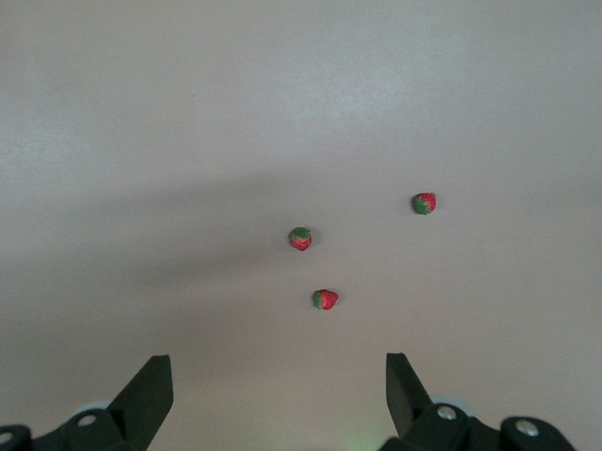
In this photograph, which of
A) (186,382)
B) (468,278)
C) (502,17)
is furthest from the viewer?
(186,382)

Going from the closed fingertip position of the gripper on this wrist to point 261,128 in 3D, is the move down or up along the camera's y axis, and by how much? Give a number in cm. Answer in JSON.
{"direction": "up", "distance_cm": 20.1}

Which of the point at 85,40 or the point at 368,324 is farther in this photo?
the point at 368,324

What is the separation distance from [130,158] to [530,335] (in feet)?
2.305

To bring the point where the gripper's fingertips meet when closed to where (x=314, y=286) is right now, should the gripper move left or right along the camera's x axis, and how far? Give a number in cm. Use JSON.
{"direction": "right", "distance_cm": 2.9}

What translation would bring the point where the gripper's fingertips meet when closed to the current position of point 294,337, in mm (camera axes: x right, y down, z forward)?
(-3, 125, 443)

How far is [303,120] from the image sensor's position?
51.7 cm

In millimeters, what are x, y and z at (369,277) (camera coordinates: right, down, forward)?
(105, 81, 581)

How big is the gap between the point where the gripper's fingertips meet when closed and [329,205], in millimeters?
400

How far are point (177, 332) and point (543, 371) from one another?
0.632m

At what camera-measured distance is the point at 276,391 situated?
0.632m

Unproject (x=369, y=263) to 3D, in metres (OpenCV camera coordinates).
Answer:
(0.104, 0.058, 0.575)

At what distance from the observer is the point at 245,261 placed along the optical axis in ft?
1.872

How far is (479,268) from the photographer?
579 mm

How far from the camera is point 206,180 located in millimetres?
537

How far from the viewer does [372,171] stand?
53.8cm

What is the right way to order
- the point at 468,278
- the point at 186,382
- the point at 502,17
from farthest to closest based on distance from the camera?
the point at 186,382
the point at 468,278
the point at 502,17

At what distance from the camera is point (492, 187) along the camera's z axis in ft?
1.789

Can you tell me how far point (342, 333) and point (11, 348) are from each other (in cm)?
55.5

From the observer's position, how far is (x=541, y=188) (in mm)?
546

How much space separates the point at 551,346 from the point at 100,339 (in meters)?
0.763

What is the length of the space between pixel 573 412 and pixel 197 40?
0.876m

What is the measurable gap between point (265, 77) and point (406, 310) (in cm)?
42.0

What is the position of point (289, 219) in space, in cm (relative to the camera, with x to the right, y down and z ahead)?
(-2.2, -1.2, 55.5)

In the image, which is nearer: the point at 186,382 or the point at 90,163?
the point at 90,163

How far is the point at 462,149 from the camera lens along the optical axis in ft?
1.741

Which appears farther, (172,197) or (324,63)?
(172,197)
